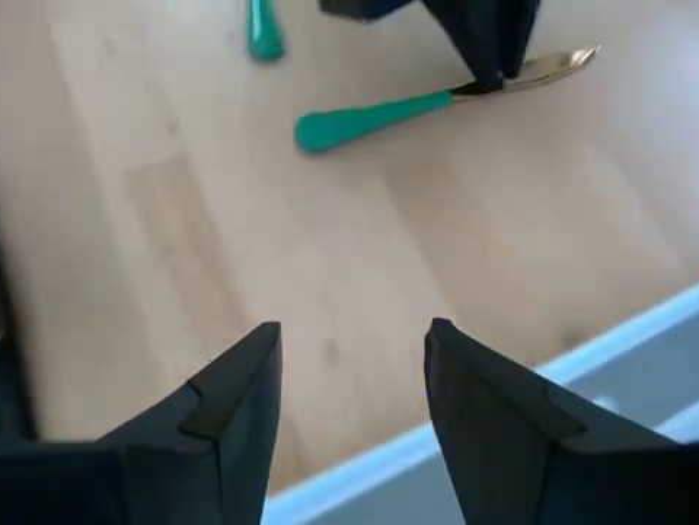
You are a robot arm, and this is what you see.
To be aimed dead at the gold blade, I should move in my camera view up.
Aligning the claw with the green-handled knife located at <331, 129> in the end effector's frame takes 3 mm left and 33 mm up.
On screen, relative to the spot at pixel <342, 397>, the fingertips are higher.
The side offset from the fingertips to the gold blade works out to 142 mm right.
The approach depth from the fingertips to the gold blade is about 234 mm.
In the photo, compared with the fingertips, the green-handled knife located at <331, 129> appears higher.
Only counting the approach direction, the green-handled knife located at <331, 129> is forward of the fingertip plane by 174 mm.
